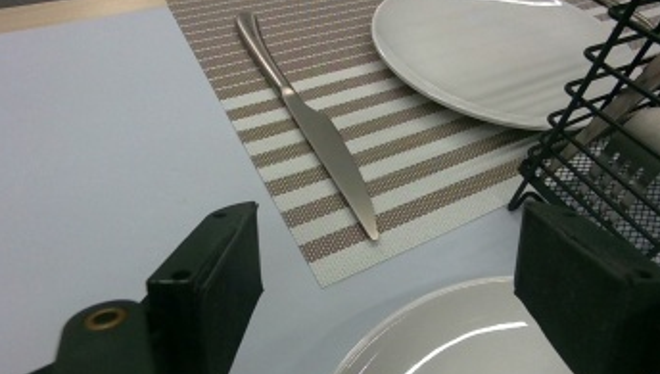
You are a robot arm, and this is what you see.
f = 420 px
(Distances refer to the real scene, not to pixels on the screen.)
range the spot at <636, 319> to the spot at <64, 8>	16.7 inches.
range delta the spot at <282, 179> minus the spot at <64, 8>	-4.6 inches.
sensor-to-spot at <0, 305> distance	7.3 inches.
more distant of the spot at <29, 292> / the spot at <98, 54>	The spot at <98, 54>.
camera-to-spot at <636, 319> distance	2.5 inches.
